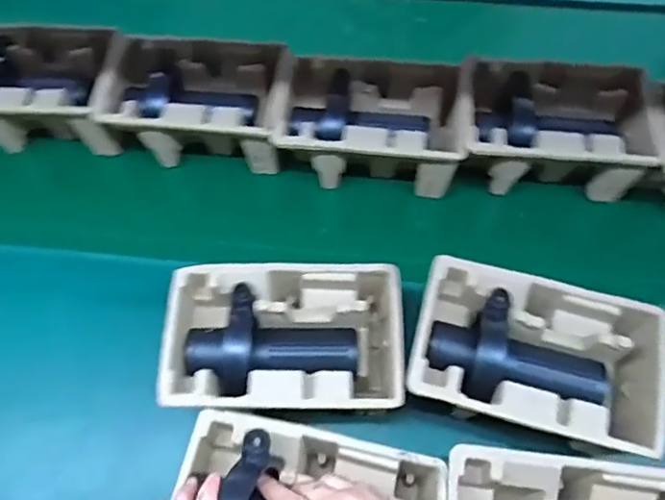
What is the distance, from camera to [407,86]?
0.71 metres

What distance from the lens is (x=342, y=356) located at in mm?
554

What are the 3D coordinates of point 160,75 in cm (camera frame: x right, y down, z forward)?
(-21.6, -22.0, 71.9)

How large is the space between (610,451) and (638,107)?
0.40m

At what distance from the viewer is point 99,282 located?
758 mm

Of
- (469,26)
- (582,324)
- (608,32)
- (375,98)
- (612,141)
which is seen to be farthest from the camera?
(469,26)

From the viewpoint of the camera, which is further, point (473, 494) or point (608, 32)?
point (608, 32)

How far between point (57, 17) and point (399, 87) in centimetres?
97.9

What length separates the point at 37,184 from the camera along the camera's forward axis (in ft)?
2.80

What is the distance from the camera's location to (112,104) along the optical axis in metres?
0.69

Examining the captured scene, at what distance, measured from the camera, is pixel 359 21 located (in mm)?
1693

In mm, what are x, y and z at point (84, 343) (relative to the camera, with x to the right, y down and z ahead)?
(-324, 122, 744)

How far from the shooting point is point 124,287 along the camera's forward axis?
0.76 meters

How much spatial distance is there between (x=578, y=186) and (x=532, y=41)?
0.80m

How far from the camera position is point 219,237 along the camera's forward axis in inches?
32.78

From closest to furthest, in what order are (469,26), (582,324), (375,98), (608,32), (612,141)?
(582,324)
(612,141)
(375,98)
(608,32)
(469,26)

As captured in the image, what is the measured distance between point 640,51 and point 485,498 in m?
1.14

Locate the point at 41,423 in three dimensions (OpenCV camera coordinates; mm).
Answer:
(-364, 217, 715)

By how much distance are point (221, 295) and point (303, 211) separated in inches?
9.42

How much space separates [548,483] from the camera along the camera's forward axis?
0.49m

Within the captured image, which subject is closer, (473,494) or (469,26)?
(473,494)

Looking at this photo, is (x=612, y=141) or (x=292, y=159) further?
(x=292, y=159)

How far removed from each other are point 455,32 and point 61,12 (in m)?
0.96
